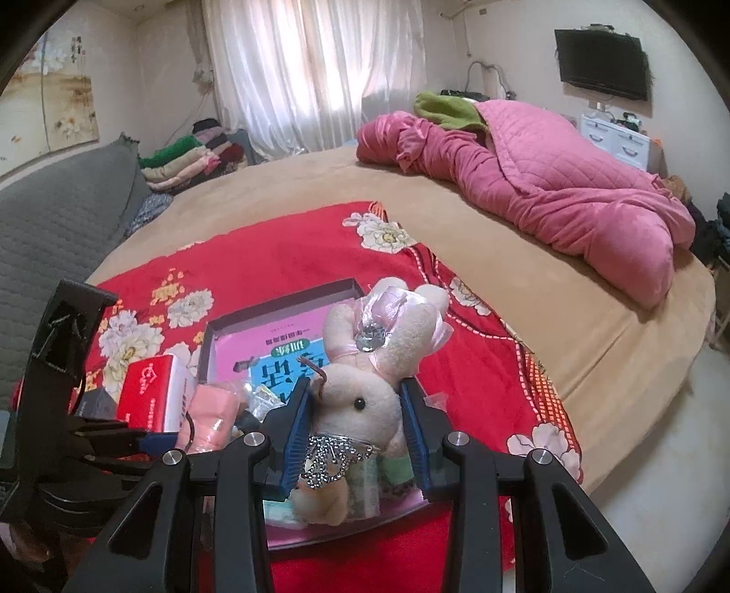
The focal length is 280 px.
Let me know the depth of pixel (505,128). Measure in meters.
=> I'd say 0.640 meters.
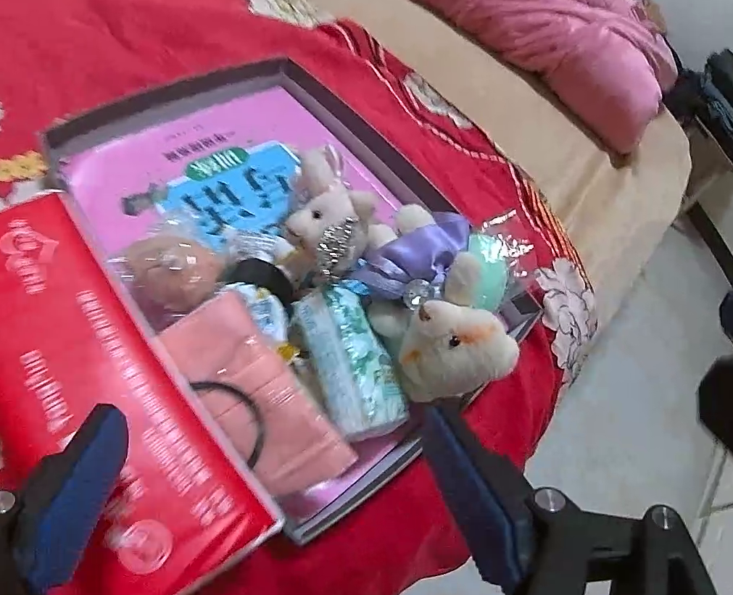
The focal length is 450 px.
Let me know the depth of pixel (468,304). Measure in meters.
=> I'd say 0.217 meters.
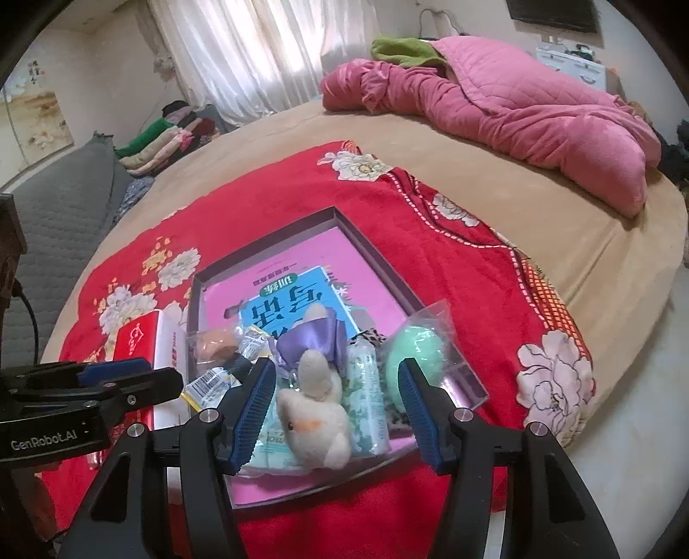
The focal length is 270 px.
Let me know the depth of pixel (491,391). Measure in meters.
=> I'd say 0.173 meters.
